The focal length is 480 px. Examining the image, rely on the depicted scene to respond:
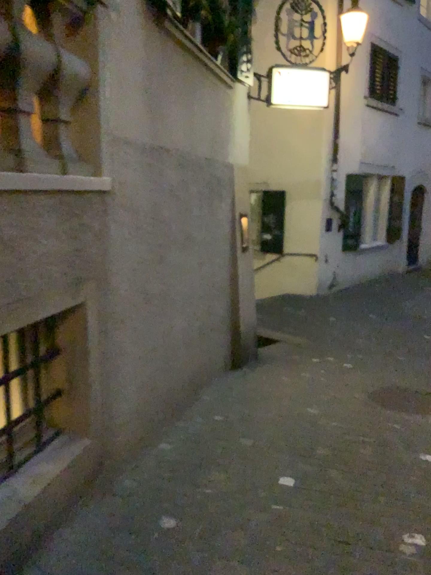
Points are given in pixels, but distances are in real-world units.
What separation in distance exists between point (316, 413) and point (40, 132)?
2.96 metres

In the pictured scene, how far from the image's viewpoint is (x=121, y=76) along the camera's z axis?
2.44 meters

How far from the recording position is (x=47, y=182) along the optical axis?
6.10ft

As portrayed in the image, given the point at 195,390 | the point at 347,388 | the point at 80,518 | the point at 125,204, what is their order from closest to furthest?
the point at 80,518, the point at 125,204, the point at 195,390, the point at 347,388

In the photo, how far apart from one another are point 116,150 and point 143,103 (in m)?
0.48

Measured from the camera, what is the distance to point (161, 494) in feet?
8.20

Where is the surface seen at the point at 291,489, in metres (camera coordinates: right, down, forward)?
(0.43, 1.15, 2.64)

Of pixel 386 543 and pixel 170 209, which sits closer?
pixel 386 543

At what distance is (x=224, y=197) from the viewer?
189 inches

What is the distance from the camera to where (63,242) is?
2.02 meters

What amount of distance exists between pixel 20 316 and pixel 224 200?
327cm

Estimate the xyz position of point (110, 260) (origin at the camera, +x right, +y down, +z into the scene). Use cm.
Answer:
(-54, -11, 246)

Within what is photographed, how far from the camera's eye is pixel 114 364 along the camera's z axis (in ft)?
8.46

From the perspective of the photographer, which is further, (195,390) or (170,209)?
(195,390)

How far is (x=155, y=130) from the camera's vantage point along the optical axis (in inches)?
116

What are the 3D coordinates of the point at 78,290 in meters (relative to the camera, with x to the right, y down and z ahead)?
(-0.62, 0.04, 2.17)

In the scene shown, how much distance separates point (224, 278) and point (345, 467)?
2.42 m

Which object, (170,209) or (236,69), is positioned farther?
(236,69)

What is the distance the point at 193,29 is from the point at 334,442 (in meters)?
3.06

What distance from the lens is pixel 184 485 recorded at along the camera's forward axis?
8.56ft

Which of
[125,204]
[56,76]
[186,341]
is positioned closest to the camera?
[56,76]

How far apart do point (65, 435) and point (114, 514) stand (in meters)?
0.45

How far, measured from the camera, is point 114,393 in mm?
2596
